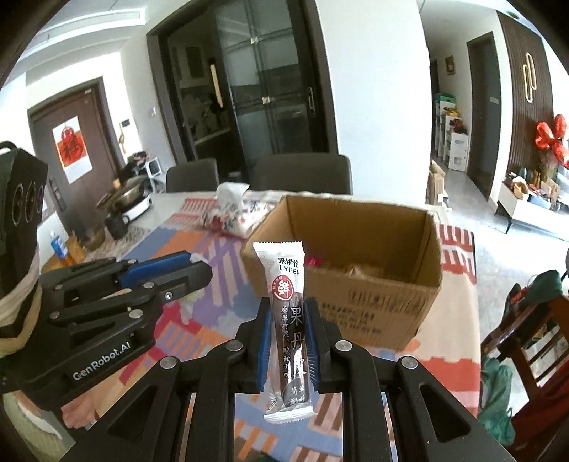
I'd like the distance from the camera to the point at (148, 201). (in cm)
86.8
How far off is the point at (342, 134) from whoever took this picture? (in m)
1.209
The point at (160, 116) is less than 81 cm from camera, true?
no
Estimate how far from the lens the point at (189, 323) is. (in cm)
36.1
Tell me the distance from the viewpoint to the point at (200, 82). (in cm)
212.1
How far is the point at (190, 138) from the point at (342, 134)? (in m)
1.527
